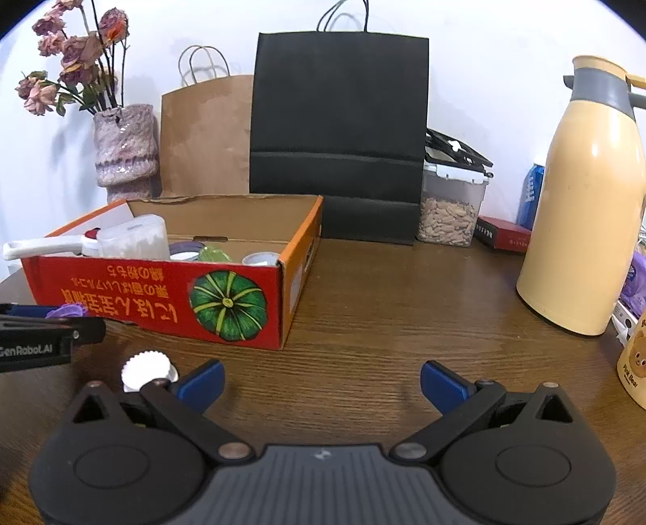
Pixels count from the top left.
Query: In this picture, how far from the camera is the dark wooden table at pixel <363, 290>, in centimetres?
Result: 30.6 cm.
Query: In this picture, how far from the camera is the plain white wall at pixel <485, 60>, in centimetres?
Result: 36.9 cm.
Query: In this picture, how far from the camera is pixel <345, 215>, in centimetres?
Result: 42.9 cm.
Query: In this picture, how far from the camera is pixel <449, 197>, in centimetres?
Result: 41.1 cm.
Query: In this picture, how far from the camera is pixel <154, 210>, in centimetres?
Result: 40.7 cm.
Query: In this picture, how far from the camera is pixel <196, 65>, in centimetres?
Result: 41.7 cm.
